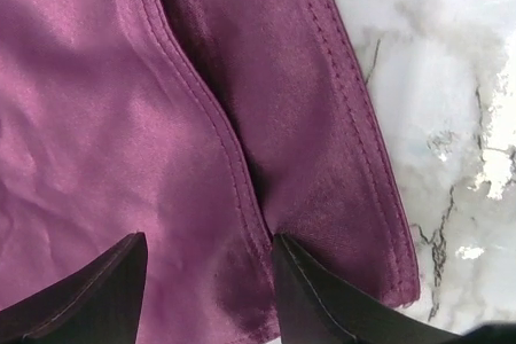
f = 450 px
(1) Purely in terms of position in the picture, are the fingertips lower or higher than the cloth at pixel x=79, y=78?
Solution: In the picture, the fingertips appear lower than the cloth at pixel x=79, y=78.
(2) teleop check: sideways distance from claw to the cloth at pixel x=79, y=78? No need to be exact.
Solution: About 4 cm to the left, I think.
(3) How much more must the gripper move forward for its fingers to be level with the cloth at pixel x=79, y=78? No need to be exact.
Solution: 4 cm from the fingertips.
